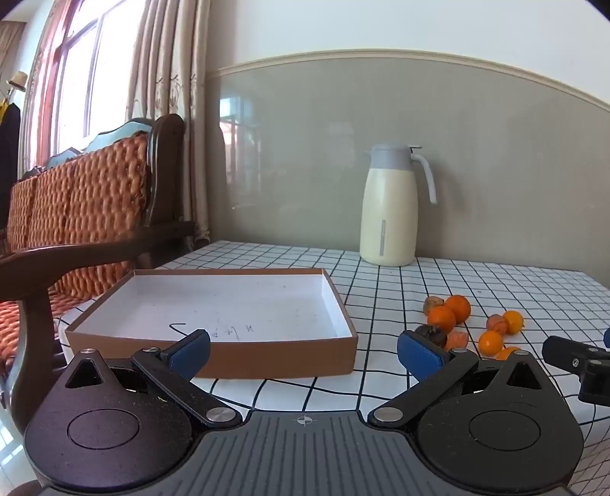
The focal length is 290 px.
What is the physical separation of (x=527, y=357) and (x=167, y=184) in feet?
2.808

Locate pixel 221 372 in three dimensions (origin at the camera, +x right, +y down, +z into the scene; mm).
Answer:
(-84, 108, 263)

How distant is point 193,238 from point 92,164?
0.494 meters

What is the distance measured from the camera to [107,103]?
3.269 feet

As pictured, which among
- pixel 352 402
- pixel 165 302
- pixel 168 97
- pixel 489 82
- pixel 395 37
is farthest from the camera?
pixel 168 97

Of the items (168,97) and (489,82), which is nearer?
(489,82)

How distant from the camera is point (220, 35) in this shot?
2.321 feet

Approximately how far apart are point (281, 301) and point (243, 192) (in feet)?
1.617

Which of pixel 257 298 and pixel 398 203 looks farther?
pixel 398 203

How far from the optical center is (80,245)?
1.409 ft

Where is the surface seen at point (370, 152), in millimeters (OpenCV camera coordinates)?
(149, -256, 603)

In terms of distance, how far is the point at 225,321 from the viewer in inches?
14.80

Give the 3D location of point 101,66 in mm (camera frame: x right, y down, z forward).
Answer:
(-1102, -1068, 952)

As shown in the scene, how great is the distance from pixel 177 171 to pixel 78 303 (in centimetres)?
55.4

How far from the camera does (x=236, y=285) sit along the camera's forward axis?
0.451 metres

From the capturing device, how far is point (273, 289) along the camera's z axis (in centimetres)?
45.5

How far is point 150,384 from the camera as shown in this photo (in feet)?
0.242

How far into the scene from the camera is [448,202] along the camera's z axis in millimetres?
665

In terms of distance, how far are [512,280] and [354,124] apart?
554 mm

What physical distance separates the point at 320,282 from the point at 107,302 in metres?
0.330

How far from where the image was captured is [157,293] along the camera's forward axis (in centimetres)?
43.7

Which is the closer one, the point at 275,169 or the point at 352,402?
the point at 352,402

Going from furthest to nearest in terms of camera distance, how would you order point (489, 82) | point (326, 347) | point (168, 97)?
point (168, 97)
point (489, 82)
point (326, 347)
